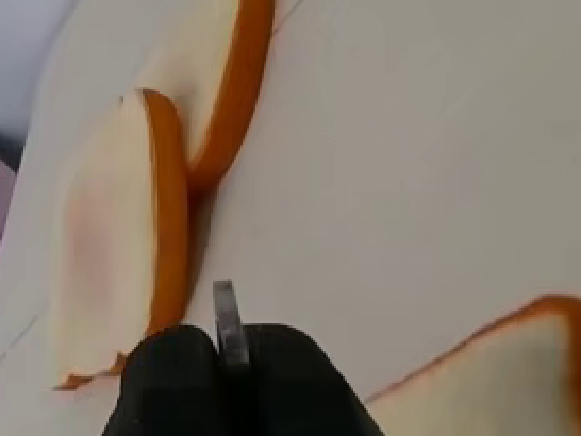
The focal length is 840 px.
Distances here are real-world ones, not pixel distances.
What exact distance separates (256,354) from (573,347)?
0.05 meters

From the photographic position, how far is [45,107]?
0.74m

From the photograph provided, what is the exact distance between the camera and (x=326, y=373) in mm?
81

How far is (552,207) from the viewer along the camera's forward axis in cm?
14.6

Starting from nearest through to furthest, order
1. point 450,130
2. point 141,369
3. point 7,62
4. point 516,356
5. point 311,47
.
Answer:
point 141,369 < point 516,356 < point 450,130 < point 311,47 < point 7,62

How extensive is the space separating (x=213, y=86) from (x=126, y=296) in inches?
3.07

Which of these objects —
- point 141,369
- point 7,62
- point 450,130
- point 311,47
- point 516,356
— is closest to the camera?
point 141,369

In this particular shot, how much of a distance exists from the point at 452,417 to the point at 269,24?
192mm

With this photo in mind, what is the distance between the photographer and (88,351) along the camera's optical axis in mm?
322

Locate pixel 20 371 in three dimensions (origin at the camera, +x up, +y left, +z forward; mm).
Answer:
(-94, 164, 489)

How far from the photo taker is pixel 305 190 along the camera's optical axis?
23.1 cm

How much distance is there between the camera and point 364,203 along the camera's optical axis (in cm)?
20.0

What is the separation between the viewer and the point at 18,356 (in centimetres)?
50.9

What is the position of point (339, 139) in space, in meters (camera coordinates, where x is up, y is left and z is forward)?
(0.020, -0.012, 0.224)

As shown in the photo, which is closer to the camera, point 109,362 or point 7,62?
point 109,362

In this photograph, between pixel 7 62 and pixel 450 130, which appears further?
pixel 7 62

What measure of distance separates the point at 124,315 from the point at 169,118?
71mm

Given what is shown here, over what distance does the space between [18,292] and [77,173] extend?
0.804 feet

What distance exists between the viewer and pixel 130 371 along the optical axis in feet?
0.27

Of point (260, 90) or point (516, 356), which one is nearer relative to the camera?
point (516, 356)

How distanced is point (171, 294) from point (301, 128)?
6.9cm

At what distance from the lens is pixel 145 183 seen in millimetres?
280

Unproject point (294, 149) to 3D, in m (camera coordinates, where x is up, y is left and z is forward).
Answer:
(0.019, -0.001, 0.245)
